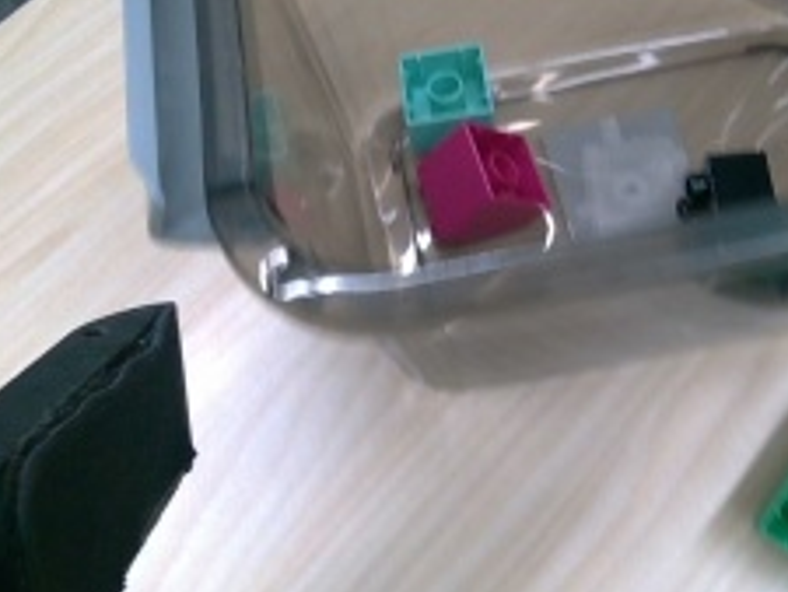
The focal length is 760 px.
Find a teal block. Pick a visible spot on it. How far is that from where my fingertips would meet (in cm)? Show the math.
Where the fingertips would meet: at (506, 348), depth ≈ 11.2 cm
Teal block: at (446, 75), depth ≈ 27.8 cm
Ahead = object depth − fingertip depth = 27.8 − 11.2 = 16.6 cm
Right of the fingertips ≈ -0.6 cm
Down from the fingertips ≈ -9.0 cm
Distance = √(ahead² + right² + down²) = √(16.6² + (-0.6)² + (-9.0)²) = 18.9 cm
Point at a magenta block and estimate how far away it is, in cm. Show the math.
Position in the image: (485, 197)
Edge pixels: (424, 198), (534, 161)
Size in pixels = √((534 − 424)² + (198 − 161)²) = 116 px
True size ≈ 4.2 cm
Distance = focal length × true size ÷ size in pixels = 760 × 4.2 ÷ 116 = 27.5 cm
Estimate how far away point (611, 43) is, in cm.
31.2
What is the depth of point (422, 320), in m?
0.141
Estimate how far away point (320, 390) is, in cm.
26.9
